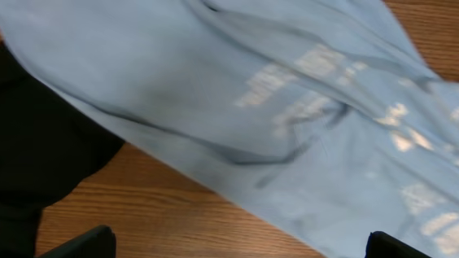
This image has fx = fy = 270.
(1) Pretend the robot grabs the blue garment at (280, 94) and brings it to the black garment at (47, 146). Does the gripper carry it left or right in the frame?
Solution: Left.
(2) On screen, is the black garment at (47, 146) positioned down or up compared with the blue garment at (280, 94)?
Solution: Down.
